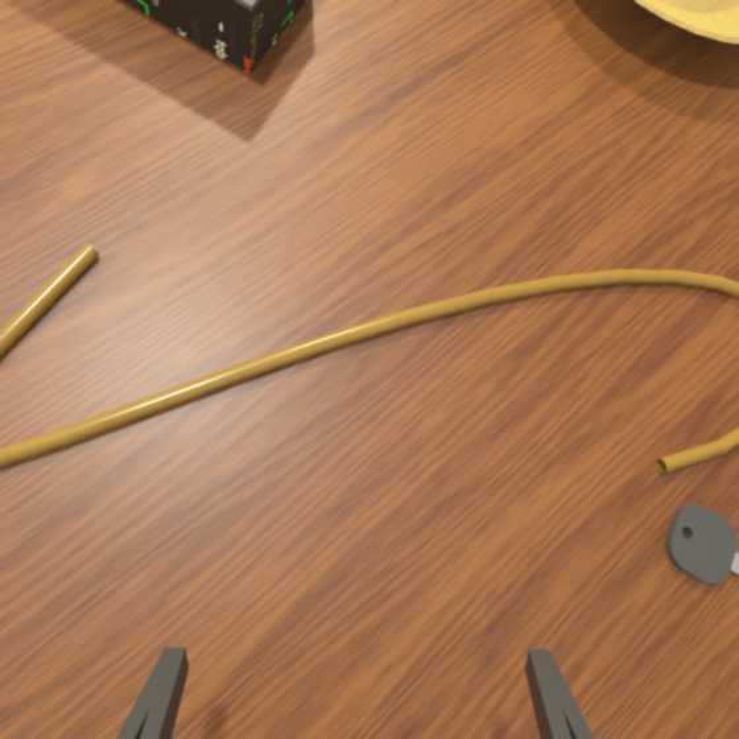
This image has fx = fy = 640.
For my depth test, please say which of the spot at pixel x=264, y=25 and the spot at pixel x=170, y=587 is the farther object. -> the spot at pixel x=264, y=25
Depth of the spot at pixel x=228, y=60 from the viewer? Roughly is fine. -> 225 mm
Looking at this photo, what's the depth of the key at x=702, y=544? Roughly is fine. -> 210 mm
